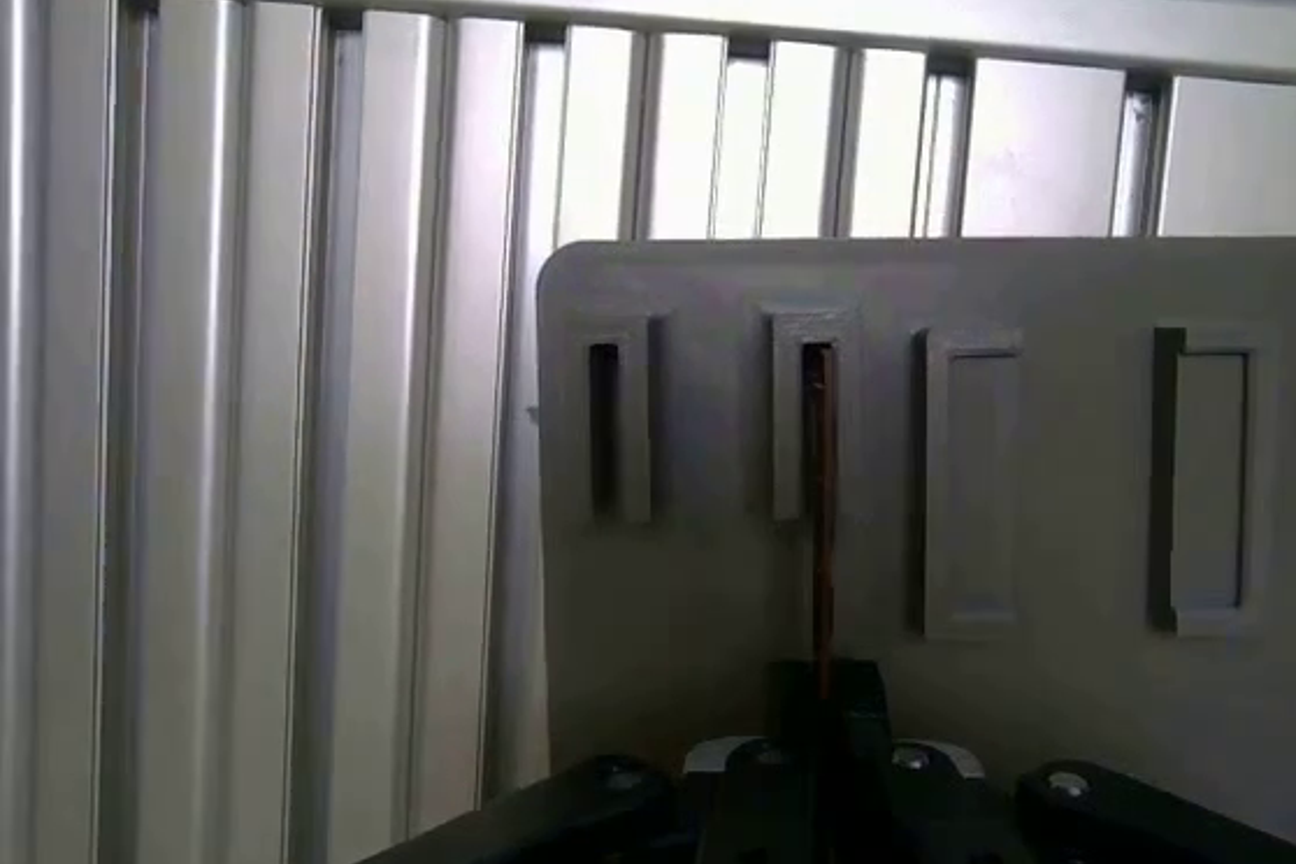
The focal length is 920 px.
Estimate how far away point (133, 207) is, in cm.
18.1
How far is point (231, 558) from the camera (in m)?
0.184
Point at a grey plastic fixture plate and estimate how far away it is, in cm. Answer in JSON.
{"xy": [1118, 553], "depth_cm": 17.7}
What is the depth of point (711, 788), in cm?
11.7
